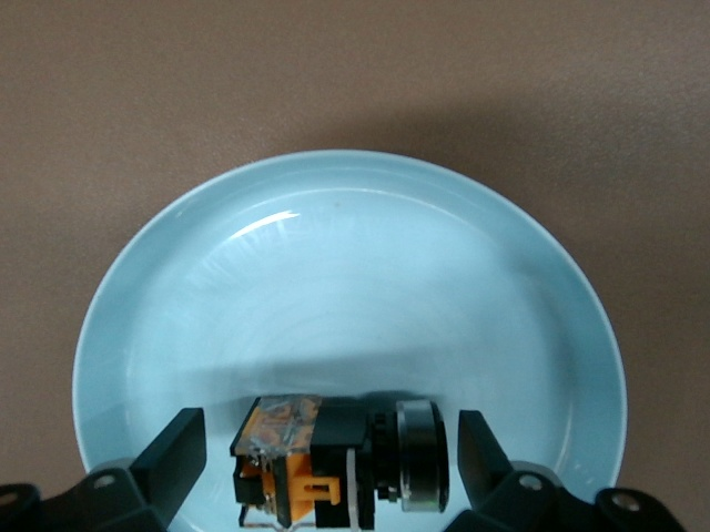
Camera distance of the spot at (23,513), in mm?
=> 94
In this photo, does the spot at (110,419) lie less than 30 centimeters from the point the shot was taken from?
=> yes
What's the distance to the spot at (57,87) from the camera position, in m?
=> 0.143
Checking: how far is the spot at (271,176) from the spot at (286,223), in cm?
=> 1.7
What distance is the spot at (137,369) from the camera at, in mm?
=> 156
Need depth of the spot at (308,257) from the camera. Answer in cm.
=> 14.7
